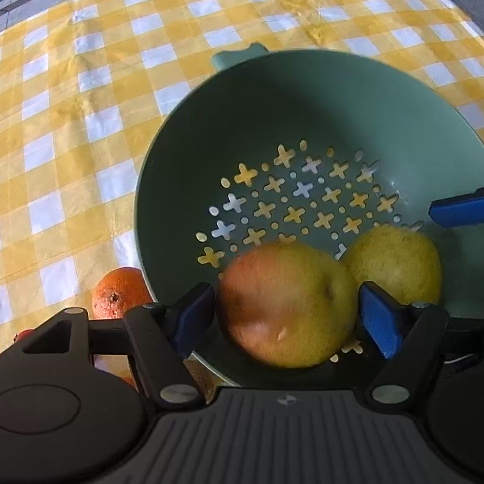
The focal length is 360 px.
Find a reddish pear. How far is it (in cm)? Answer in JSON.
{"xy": [286, 306], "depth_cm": 12.7}
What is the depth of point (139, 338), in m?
0.08
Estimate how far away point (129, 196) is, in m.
0.24
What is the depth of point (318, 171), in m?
0.26
